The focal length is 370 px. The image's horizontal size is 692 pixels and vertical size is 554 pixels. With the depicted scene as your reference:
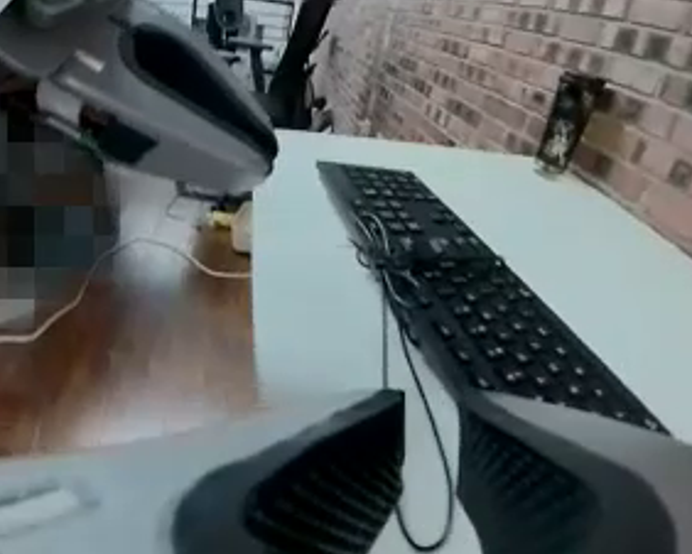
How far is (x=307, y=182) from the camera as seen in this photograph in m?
0.430

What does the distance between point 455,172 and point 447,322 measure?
351mm

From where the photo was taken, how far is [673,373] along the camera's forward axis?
0.811 feet

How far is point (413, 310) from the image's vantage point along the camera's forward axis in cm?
25.9

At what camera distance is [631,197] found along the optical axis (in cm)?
51.5

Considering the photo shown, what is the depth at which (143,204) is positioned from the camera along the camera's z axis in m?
1.845

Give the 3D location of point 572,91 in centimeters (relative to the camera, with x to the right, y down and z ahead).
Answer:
(39.4, -32.0, 51.5)

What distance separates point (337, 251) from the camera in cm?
33.3

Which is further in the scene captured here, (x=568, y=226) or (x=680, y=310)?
(x=568, y=226)

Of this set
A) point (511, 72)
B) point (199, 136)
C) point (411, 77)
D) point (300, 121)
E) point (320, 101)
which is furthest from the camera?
point (320, 101)

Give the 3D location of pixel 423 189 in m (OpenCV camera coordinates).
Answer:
(0.087, -0.099, 0.407)

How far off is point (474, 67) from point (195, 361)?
4.171ft

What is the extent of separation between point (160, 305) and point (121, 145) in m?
1.383

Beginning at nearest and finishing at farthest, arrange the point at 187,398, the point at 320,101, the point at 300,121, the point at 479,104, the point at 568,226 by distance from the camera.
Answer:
the point at 568,226, the point at 479,104, the point at 187,398, the point at 300,121, the point at 320,101

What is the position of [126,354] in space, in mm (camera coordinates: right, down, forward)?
(-721, 268, 1194)

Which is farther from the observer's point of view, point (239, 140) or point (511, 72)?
point (511, 72)

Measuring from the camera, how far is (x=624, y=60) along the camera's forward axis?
47.4 cm

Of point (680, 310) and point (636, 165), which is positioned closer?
point (680, 310)

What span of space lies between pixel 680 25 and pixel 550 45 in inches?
12.72

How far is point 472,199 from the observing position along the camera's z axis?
0.463 metres

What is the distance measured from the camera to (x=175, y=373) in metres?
1.168

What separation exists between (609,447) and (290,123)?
1703 millimetres

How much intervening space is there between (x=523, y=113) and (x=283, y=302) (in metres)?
0.784
